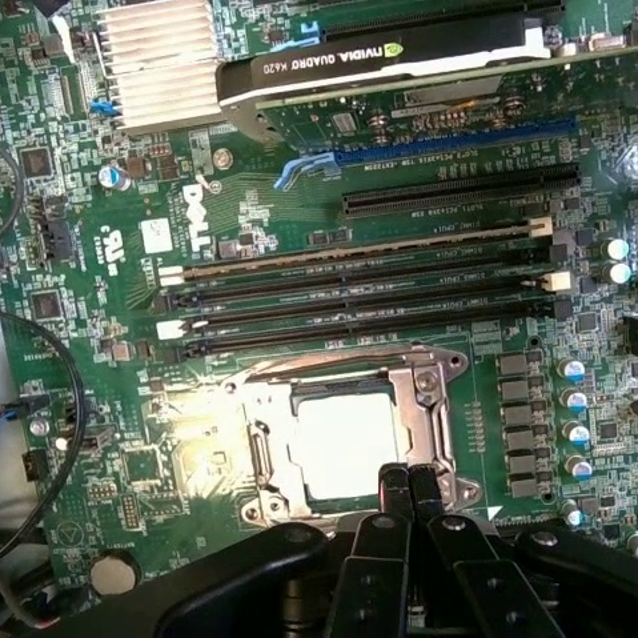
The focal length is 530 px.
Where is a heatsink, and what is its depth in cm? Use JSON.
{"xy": [159, 44], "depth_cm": 19.6}
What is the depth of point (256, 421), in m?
0.217
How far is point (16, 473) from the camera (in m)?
0.248
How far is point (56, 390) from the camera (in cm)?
22.7
